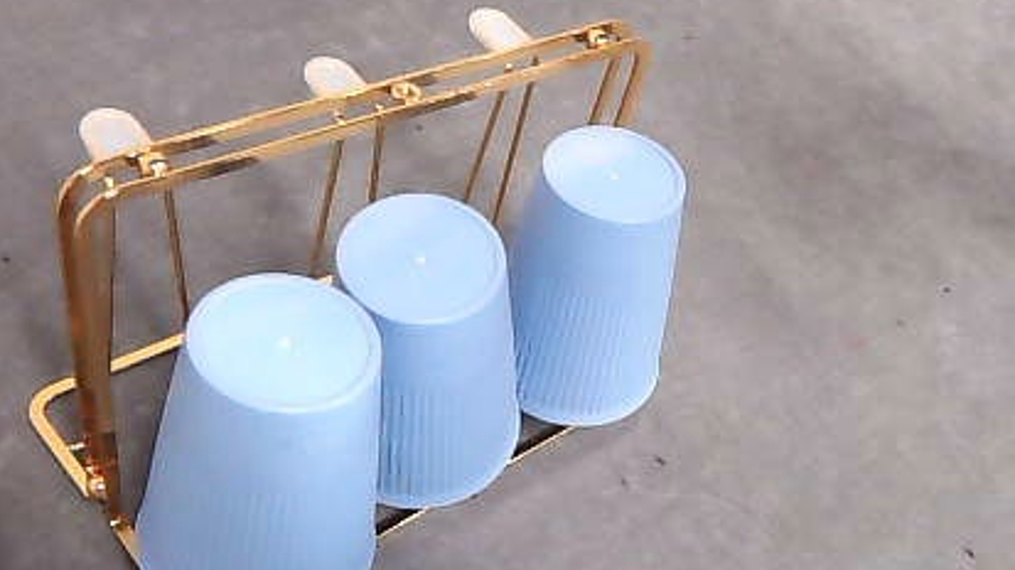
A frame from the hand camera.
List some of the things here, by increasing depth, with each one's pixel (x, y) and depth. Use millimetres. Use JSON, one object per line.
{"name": "light blue plastic cup", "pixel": [428, 271], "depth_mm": 376}
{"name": "light blue plastic cup", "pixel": [593, 251], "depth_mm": 428}
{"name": "gold metal cup rack", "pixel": [74, 416], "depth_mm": 470}

